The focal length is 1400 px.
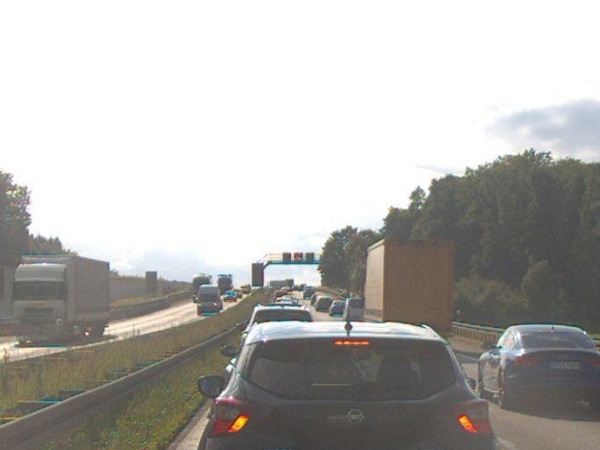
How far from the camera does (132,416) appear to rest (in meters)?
15.4

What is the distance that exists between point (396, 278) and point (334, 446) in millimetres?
43595

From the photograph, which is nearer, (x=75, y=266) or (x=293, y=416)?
(x=293, y=416)

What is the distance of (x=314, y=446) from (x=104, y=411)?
8096 mm

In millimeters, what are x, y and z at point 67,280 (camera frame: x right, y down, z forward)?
(-11129, 2544, 67321)

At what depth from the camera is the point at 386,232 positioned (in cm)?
5081

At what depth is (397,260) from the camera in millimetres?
50865

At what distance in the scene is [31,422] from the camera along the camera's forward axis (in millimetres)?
10602

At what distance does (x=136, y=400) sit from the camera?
18.1 m

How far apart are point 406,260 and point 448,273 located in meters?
1.56

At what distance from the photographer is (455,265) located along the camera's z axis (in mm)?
50876

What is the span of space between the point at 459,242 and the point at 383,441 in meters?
43.8

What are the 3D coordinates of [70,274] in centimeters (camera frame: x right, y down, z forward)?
(-1098, 232, 6757)

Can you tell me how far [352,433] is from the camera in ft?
24.3

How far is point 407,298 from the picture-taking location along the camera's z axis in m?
50.8

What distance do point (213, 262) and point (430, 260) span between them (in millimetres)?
43624

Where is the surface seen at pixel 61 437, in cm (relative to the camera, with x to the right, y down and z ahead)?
(-211, 179, 1236)

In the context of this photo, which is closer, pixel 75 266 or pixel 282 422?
pixel 282 422

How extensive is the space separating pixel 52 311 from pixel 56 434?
55980 millimetres

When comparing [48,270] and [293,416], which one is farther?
[48,270]

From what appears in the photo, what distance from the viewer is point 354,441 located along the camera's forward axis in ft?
24.2
